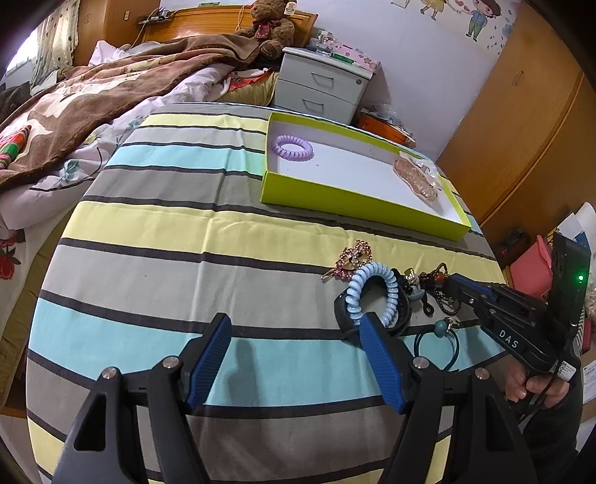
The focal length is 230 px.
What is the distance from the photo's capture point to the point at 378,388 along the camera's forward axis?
136mm

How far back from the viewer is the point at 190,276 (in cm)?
14.8

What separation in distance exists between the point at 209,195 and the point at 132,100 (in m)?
0.522

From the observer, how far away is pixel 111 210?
0.156 m

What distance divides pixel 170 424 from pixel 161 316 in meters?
0.098

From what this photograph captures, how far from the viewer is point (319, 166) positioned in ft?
0.855

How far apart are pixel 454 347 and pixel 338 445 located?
0.147 m

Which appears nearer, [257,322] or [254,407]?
[254,407]

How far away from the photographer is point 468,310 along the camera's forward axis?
0.203 meters

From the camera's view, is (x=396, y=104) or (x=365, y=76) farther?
(x=396, y=104)

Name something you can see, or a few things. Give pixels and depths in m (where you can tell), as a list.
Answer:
- blue coil tie (373, 290)
- striped cloth (194, 238): 0.165 m

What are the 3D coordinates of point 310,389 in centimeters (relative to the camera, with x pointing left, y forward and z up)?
(-1.0, 12.7, -8.4)

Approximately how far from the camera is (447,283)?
0.625 ft

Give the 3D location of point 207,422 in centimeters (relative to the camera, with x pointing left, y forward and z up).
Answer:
(5.0, 9.9, -9.6)

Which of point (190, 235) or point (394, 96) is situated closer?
point (190, 235)

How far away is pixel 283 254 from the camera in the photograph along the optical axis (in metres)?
0.179

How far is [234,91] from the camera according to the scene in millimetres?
687

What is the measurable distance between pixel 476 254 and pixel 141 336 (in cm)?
41.3
